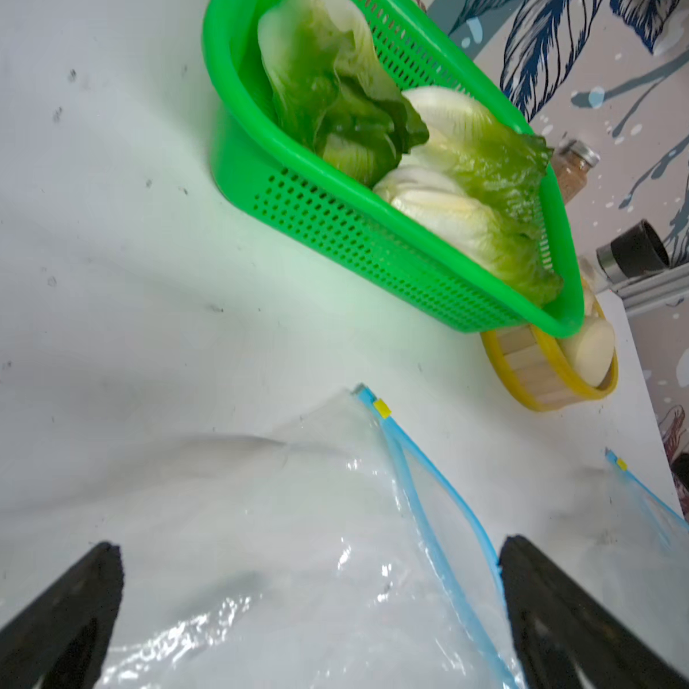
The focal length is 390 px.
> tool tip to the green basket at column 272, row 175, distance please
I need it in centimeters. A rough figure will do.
21 centimeters
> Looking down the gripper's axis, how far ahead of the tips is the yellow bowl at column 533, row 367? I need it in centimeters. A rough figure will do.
28 centimeters
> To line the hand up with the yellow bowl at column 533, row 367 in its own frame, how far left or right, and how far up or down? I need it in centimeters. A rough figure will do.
right: 23 centimeters, then down: 12 centimeters
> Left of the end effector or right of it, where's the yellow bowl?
right
